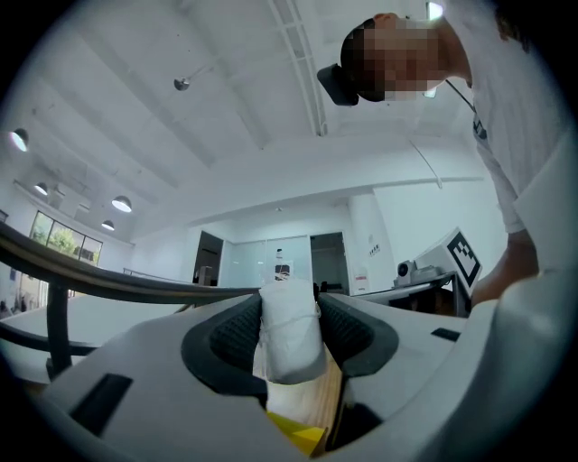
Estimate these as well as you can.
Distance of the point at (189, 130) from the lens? 229.9 cm
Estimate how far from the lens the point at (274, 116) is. 229.6 cm
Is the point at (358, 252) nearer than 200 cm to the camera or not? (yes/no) no
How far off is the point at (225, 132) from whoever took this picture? 252.9 cm
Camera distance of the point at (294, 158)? 244.6 cm
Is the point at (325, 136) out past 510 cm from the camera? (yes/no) no
